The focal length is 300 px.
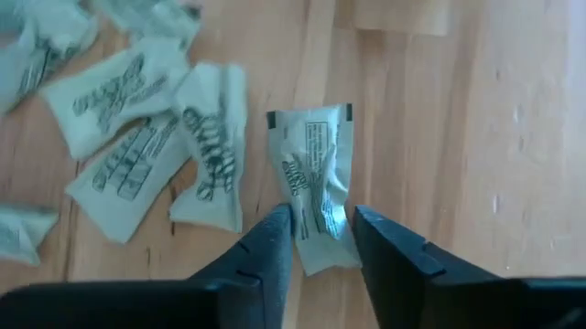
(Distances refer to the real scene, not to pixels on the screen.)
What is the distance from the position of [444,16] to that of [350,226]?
8.2 centimetres

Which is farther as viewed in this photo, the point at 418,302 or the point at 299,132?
the point at 299,132

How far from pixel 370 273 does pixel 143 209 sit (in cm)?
8.0

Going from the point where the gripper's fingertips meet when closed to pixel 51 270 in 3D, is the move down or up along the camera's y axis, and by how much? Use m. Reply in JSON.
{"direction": "down", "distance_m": 0.019}

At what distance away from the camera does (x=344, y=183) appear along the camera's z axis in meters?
0.10

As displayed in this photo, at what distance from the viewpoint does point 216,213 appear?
103 mm

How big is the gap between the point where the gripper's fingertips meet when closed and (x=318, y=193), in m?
0.01

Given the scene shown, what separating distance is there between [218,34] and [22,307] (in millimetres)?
97

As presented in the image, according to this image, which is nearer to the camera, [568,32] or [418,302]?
[418,302]

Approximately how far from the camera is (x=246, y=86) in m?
0.11

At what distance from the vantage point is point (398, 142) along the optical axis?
10.5cm

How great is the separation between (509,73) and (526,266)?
0.222 ft

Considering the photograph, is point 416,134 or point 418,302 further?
point 416,134

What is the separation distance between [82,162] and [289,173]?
0.247 ft

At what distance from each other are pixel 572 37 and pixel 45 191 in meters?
0.20

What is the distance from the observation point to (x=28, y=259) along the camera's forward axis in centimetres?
10.5

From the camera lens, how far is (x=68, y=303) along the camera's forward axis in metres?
0.04

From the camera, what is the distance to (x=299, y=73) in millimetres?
107

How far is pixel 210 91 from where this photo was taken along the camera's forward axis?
9.7 centimetres

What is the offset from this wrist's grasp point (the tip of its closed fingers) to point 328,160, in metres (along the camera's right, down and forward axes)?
(0.000, -0.020, -0.007)

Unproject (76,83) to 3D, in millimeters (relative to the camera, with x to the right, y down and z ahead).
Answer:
(-78, -29, 104)

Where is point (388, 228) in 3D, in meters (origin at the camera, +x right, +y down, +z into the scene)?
(0.026, 0.018, 0.084)

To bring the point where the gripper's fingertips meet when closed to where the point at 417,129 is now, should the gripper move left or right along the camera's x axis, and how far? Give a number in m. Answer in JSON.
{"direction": "right", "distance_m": 0.032}

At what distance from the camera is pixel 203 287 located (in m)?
0.04

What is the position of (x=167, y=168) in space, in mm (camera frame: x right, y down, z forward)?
(-46, 1, 104)
